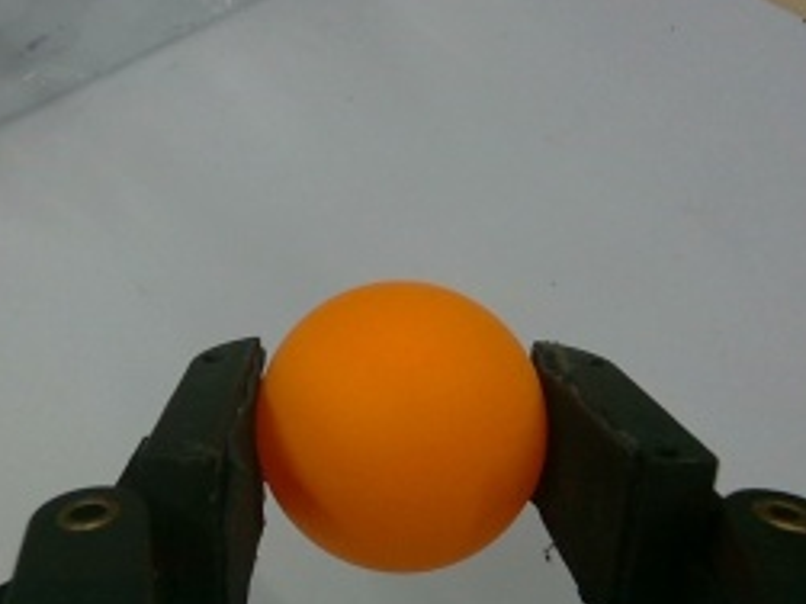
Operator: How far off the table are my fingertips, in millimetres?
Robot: 83 mm
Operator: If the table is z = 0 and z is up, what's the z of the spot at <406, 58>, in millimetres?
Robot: 0 mm
